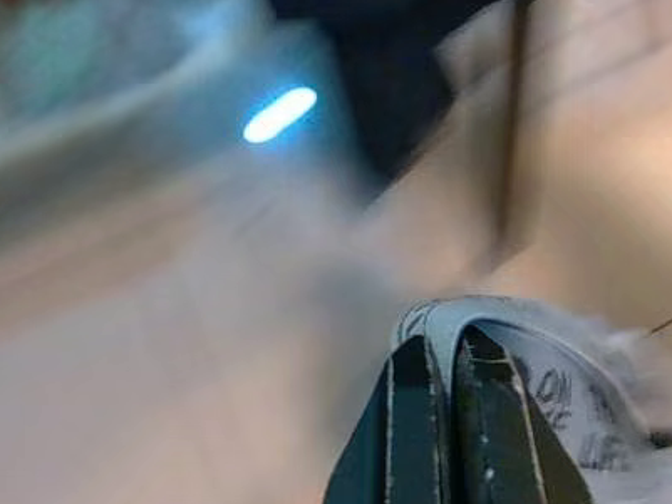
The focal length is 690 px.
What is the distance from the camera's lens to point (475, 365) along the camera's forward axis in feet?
0.295

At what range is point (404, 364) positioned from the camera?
0.092 m

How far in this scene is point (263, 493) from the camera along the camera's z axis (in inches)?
35.21

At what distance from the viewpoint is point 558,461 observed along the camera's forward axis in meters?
0.076

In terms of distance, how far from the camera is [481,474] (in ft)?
0.239

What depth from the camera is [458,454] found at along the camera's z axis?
3.20 inches

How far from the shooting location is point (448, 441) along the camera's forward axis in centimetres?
8.2
